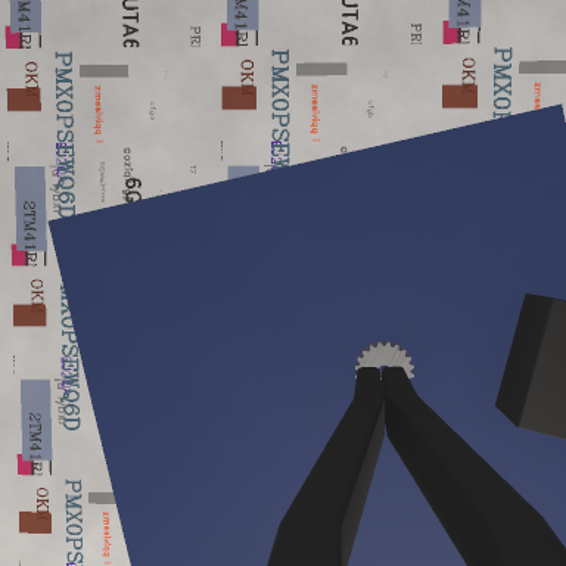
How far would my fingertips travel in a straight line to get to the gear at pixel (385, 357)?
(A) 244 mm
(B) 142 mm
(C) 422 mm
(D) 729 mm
B

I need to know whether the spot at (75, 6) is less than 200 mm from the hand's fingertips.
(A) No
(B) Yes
A

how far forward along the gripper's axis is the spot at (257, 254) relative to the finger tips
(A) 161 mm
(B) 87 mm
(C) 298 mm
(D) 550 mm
A

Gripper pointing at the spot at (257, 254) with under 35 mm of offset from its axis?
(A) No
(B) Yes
A

